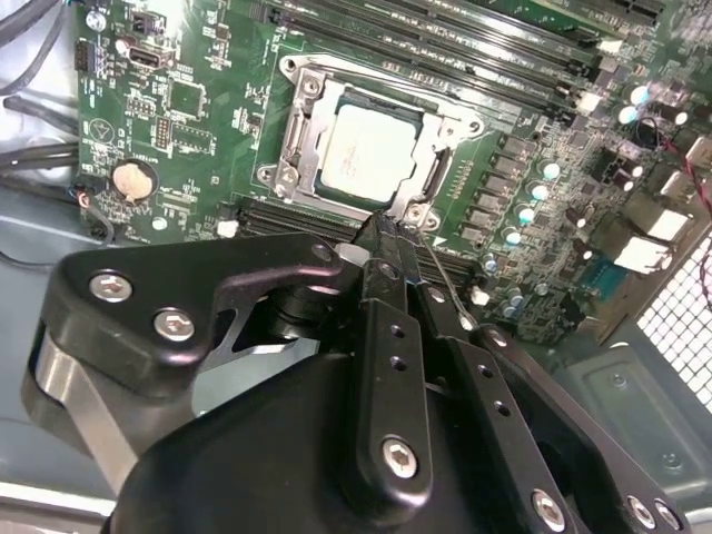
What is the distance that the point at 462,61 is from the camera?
0.201 meters

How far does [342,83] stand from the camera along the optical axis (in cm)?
20.3

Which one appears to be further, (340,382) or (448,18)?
(448,18)

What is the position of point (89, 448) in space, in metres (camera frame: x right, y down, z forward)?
(-0.041, 0.029, 0.068)

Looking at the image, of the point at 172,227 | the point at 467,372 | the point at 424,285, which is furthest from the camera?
the point at 172,227

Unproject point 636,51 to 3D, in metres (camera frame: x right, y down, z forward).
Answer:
(0.130, -0.098, 0.200)

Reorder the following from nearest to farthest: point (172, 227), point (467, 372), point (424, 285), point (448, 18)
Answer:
point (467, 372)
point (424, 285)
point (448, 18)
point (172, 227)

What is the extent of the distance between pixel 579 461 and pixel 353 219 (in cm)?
17.6

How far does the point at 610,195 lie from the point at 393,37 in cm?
14.3

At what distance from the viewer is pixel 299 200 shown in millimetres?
239

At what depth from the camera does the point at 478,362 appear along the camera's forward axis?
0.311 feet

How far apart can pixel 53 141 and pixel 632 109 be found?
0.298 meters

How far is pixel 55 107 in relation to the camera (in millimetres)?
229

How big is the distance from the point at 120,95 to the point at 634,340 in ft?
0.956

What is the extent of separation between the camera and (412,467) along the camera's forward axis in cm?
6.2

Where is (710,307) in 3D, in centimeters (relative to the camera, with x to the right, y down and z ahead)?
(16.1, 1.9, 19.7)

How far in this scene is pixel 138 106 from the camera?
0.706ft

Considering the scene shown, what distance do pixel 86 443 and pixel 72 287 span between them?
1.08 inches

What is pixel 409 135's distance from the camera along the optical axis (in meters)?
0.213

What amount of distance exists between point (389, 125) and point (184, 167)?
0.110 m

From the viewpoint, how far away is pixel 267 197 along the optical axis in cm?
24.0

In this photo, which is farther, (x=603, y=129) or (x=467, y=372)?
(x=603, y=129)

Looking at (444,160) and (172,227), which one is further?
(172,227)
